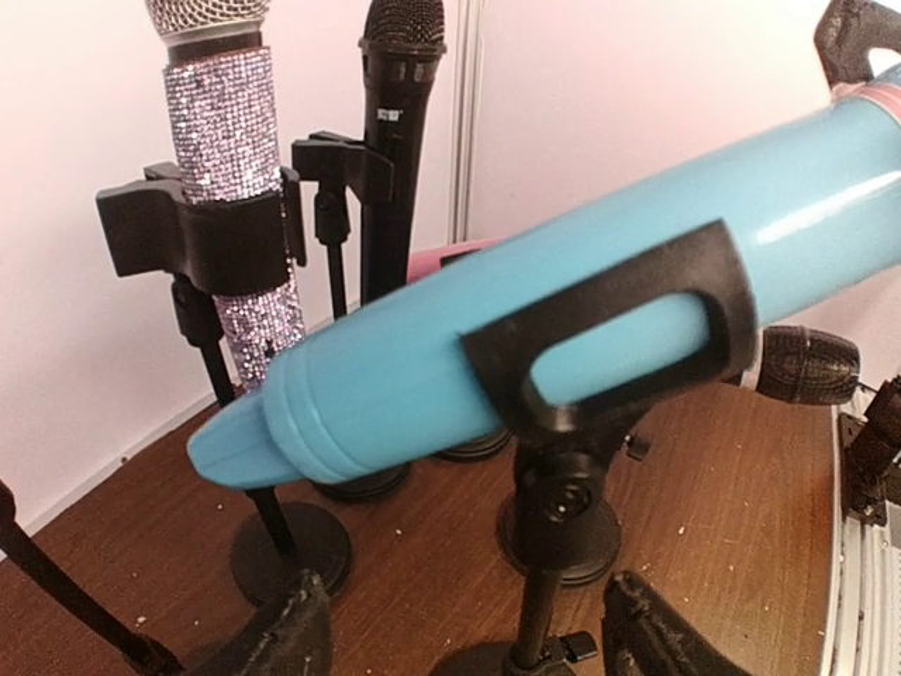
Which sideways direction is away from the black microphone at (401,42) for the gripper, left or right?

Right.

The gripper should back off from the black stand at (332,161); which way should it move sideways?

Right.

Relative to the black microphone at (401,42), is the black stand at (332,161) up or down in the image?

Down.

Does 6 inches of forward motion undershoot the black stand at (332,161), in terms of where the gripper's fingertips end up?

Yes.

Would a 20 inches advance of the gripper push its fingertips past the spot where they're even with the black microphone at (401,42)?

Yes.

